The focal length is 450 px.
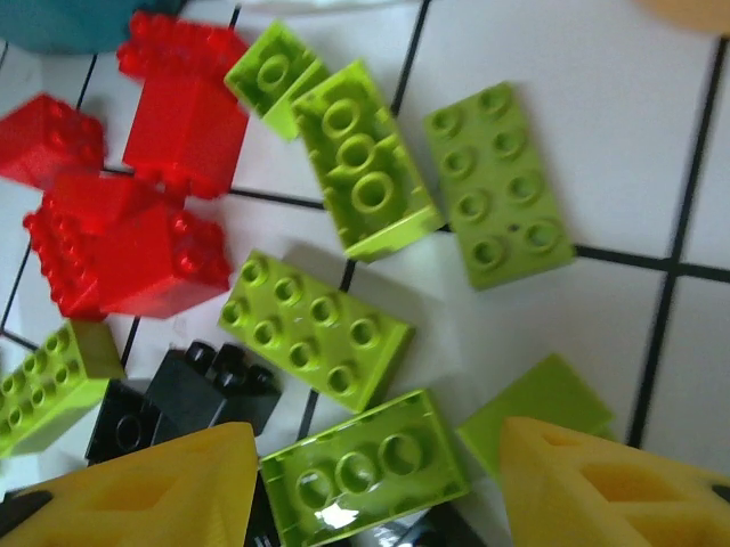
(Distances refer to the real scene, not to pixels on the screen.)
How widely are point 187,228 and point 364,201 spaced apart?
0.071 meters

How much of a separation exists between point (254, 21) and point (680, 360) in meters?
0.219

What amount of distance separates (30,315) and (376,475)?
213 millimetres

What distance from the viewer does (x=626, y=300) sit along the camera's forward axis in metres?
0.130

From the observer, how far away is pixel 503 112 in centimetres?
14.4

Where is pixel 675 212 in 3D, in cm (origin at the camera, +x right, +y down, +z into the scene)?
(9.0, -1.9, 12.9)

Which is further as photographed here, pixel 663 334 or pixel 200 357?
pixel 200 357

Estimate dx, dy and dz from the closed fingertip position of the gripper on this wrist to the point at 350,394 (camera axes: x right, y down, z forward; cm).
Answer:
(-0.6, 0.2, 4.6)

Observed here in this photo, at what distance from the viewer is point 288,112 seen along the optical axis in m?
0.170

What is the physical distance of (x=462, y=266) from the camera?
15.1cm

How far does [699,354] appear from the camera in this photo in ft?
0.396

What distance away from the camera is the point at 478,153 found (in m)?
0.146

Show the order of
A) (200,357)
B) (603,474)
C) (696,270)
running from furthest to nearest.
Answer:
1. (200,357)
2. (696,270)
3. (603,474)

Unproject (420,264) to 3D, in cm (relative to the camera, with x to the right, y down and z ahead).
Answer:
(1.9, -0.5, 15.7)

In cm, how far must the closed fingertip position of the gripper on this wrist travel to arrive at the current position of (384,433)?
5.1

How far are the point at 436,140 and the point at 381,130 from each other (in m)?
0.020

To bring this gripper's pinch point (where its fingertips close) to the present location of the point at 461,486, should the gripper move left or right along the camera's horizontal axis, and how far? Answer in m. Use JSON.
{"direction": "right", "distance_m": 0.025}

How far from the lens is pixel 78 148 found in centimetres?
22.6

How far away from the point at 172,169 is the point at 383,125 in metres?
0.084

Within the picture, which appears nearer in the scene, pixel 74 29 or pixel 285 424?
pixel 285 424

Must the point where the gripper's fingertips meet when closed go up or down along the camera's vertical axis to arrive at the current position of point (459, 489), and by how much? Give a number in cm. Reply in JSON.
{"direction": "down", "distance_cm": 2.6}

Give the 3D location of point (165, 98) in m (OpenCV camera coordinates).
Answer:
(-0.080, -0.073, 0.181)

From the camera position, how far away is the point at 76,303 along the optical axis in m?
0.197

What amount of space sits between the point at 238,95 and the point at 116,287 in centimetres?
8.8

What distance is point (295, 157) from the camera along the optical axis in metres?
0.187

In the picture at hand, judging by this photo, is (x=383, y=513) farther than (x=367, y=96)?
No

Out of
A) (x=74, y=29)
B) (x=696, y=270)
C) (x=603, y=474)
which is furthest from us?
(x=74, y=29)
